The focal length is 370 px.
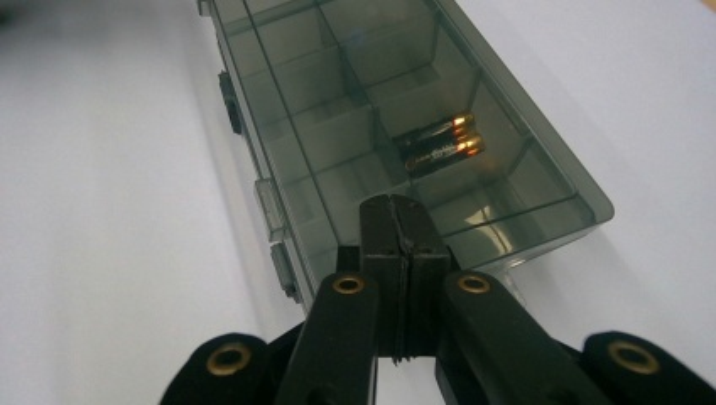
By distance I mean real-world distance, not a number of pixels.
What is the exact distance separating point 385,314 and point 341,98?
0.626ft

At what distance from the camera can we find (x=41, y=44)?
0.29 m

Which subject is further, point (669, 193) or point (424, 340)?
point (669, 193)

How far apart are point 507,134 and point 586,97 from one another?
0.268 feet

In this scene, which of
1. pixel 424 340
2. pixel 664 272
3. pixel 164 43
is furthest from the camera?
pixel 164 43

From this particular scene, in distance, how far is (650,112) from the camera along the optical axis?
223 millimetres

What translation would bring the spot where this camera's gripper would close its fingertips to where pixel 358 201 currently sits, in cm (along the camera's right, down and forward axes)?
(-0.8, -0.7, 10.2)

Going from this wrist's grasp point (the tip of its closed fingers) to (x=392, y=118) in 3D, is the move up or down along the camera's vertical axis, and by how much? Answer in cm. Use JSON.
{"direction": "up", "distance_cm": 5.3}

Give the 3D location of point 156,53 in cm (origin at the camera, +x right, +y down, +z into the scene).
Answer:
(-15.4, -11.4, 27.9)

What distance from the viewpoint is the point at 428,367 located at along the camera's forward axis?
178mm

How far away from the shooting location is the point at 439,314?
78 mm

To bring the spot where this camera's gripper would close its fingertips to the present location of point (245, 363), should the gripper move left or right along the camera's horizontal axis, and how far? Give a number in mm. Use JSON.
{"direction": "left", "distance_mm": 26}

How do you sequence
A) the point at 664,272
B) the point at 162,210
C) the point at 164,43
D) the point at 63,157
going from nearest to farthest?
the point at 664,272, the point at 162,210, the point at 63,157, the point at 164,43

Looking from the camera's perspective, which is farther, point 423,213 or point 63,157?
point 63,157

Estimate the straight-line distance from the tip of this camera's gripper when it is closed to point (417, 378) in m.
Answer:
0.10

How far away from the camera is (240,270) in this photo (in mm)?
205

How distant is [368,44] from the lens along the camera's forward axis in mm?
217

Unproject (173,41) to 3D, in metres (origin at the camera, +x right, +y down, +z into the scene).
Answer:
(-0.143, -0.125, 0.283)

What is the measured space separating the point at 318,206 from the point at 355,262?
0.13 metres

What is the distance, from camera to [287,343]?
0.216ft

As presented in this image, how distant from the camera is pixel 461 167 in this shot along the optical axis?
21.4cm

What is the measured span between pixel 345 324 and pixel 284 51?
23.1 cm

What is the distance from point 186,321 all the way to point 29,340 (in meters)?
0.09

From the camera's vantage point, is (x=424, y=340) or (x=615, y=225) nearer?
(x=424, y=340)

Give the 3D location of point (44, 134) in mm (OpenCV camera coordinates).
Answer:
(-220, -48, 256)

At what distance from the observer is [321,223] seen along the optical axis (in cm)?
21.1

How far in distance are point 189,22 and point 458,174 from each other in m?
0.24
